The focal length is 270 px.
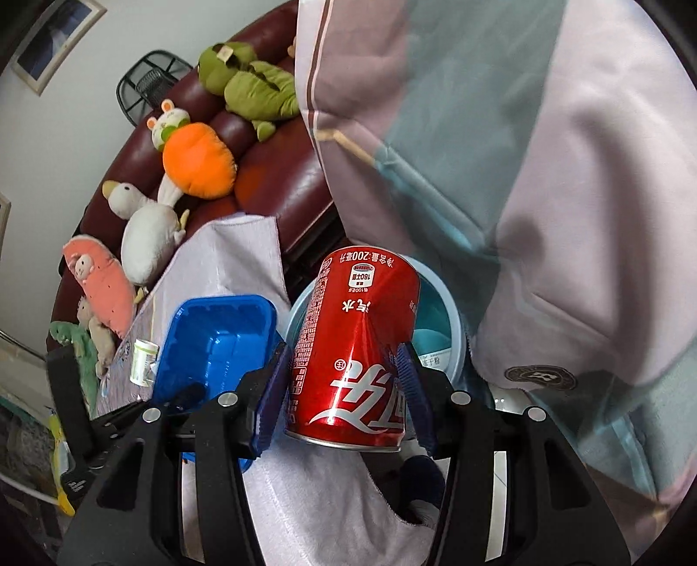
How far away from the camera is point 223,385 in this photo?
0.235 meters

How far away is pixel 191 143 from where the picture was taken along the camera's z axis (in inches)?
28.34

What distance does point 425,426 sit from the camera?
0.233 ft

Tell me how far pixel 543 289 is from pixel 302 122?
746 millimetres

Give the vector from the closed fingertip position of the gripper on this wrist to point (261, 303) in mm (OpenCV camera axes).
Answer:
(-65, -20, 69)

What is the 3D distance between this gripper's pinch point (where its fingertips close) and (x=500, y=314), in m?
0.139

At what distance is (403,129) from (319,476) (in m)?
0.345

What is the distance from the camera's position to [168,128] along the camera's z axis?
2.268ft

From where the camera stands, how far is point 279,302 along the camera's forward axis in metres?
0.448

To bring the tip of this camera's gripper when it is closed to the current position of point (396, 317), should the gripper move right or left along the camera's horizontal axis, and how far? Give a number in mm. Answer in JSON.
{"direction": "right", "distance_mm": 22}

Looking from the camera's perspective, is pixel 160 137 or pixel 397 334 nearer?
pixel 397 334

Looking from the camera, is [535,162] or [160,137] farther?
[160,137]

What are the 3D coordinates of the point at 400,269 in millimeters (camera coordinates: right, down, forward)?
(26, -5, 122)

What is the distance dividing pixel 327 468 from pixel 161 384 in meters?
0.195

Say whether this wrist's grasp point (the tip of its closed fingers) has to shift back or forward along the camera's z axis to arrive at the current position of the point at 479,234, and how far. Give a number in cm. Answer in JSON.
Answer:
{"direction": "forward", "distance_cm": 2.2}

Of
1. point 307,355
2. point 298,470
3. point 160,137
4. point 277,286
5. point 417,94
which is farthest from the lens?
point 160,137

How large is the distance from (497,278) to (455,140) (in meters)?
0.105

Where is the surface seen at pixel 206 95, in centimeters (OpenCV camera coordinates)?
(-51.5, -69.2, 72.2)

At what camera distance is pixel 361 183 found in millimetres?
339

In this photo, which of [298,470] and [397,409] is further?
[298,470]

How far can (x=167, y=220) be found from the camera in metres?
0.697

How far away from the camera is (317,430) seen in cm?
9.1

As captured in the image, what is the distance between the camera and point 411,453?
0.541 meters

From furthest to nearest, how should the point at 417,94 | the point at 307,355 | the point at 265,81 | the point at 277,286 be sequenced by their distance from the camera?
the point at 265,81 → the point at 277,286 → the point at 417,94 → the point at 307,355

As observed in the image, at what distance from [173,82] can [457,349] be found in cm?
142.5

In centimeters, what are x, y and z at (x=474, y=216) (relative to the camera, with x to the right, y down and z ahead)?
(8.2, -4.1, 15.1)

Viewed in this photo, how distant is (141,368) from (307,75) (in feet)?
1.817
